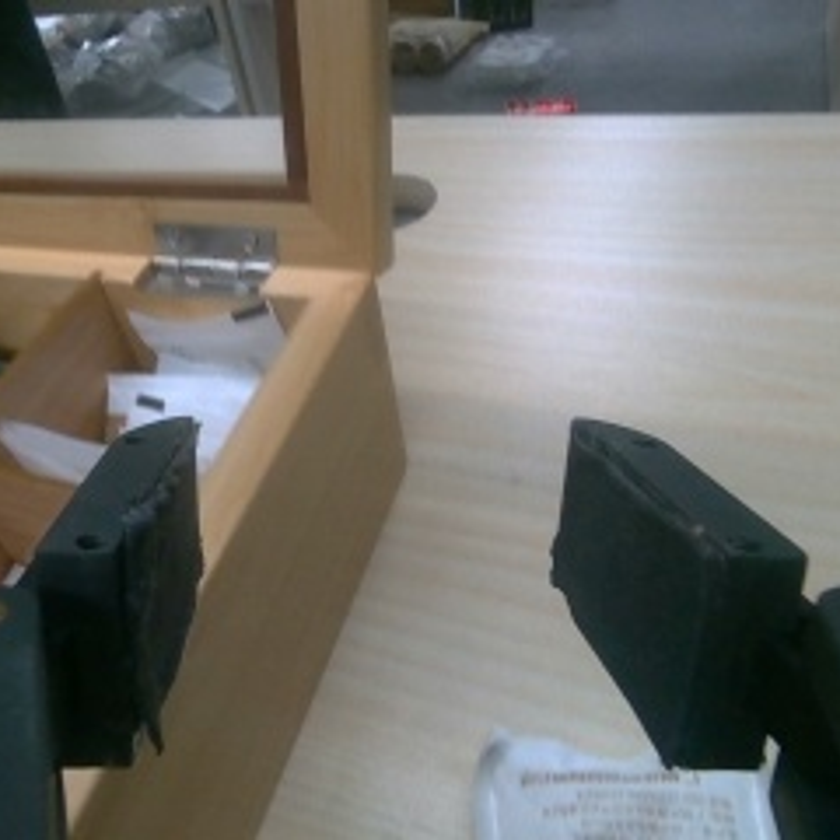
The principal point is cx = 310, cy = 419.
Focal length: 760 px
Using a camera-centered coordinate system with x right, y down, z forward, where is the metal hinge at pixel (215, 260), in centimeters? (-2.6, -4.3, 20.6)
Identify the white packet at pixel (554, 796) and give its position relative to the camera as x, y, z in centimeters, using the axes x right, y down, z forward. (5.1, 7.8, 15.7)
